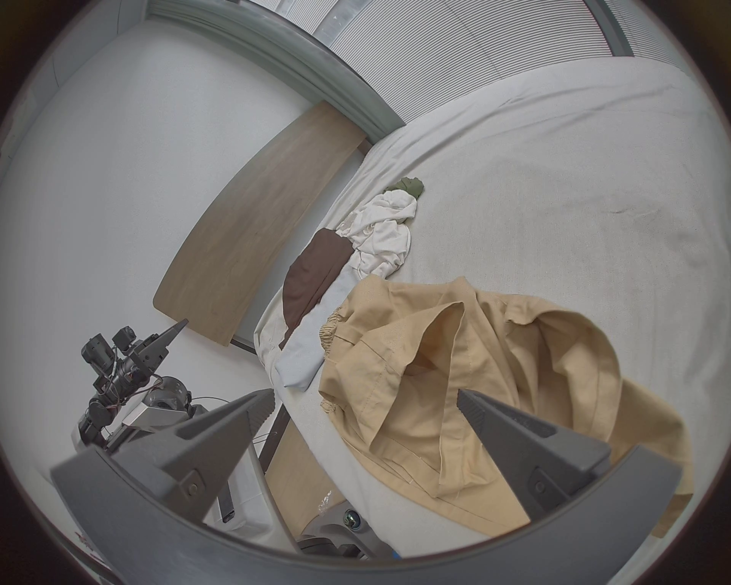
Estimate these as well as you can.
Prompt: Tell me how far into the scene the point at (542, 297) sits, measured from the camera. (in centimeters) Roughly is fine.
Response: The camera sees the point at (542, 297) at a depth of 17 centimeters.

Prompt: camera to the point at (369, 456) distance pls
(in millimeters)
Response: The point at (369, 456) lies at roughly 199 millimeters from the camera.

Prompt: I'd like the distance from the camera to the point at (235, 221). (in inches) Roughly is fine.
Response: The point at (235, 221) has a depth from the camera of 30 inches.

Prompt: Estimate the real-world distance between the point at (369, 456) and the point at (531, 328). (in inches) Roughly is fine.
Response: From the point at (369, 456) to the point at (531, 328) it is 9 inches.

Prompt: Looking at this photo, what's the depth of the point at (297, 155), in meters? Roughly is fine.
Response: Along the camera's viewing axis, the point at (297, 155) is 0.89 meters out.

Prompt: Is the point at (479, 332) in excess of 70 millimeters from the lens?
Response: Yes

